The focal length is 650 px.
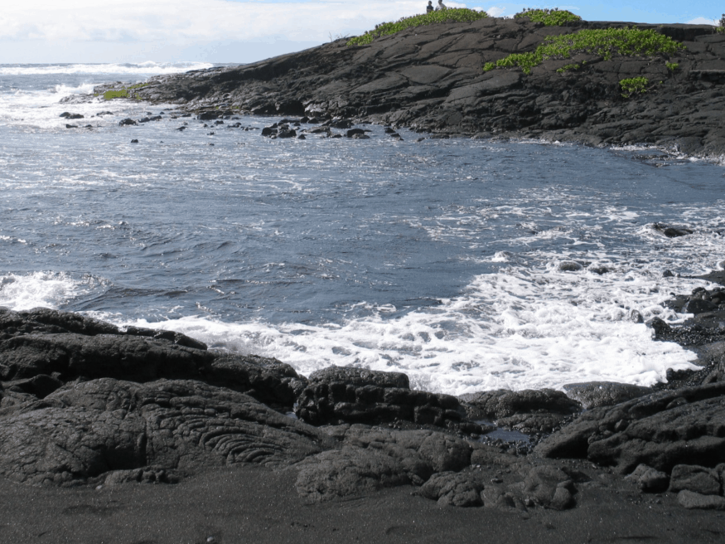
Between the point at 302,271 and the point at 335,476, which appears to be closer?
the point at 335,476

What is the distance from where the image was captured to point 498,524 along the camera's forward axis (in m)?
5.02

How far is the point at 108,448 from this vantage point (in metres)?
5.61

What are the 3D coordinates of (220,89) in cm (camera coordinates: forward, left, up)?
(5218, 1142, 1465)

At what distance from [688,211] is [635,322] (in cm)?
941

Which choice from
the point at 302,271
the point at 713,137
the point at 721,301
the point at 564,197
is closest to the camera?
the point at 721,301

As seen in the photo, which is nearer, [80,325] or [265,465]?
[265,465]

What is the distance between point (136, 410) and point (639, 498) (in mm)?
4593

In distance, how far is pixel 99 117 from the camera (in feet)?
145

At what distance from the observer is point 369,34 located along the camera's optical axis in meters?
51.4

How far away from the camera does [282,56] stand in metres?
51.5

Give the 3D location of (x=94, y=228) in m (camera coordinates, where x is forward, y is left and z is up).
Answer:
(16.06, 6.69, 1.08)

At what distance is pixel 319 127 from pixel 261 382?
30422mm

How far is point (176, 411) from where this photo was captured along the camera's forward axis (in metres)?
6.26

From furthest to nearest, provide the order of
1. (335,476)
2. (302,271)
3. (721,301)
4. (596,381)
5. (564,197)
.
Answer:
1. (564,197)
2. (302,271)
3. (721,301)
4. (596,381)
5. (335,476)

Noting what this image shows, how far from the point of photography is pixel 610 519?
5140 millimetres

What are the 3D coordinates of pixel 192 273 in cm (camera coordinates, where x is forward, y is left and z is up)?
(1299, 341, -3)

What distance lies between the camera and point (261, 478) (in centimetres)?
547

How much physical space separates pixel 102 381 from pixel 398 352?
14.0 ft

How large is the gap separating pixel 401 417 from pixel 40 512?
3.73 metres

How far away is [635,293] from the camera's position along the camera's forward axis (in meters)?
11.6

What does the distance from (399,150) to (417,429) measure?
23.7 meters

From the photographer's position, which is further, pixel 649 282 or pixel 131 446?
pixel 649 282
